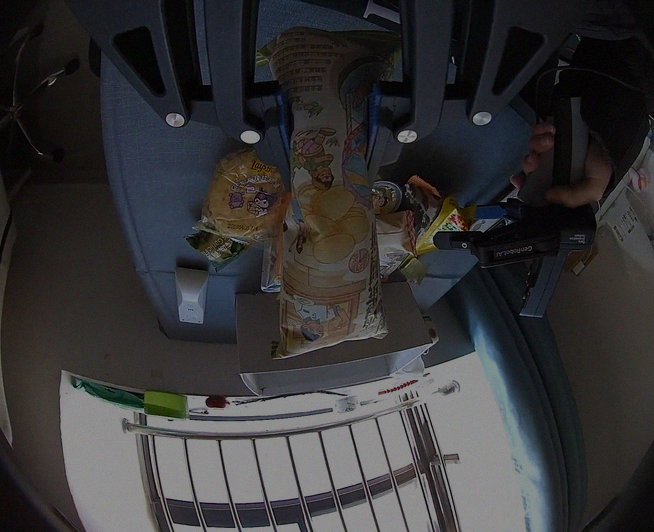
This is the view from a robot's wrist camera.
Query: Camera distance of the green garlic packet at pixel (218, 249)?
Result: 22.5 cm
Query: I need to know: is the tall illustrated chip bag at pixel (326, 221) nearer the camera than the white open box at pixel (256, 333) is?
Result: yes
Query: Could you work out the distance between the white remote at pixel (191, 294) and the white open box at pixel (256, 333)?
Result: 10.0 cm
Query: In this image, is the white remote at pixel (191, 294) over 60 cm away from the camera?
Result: no
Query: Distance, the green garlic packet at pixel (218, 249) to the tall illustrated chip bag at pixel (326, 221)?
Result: 17.3 cm
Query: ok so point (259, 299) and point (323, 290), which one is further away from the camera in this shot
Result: point (259, 299)
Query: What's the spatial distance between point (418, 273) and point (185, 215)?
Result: 31.9 cm
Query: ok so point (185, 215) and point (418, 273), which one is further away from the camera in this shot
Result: point (418, 273)
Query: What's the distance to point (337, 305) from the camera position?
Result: 9.9 cm
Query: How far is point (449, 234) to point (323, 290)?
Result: 17.9 cm
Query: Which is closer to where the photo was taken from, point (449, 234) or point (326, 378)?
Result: point (449, 234)
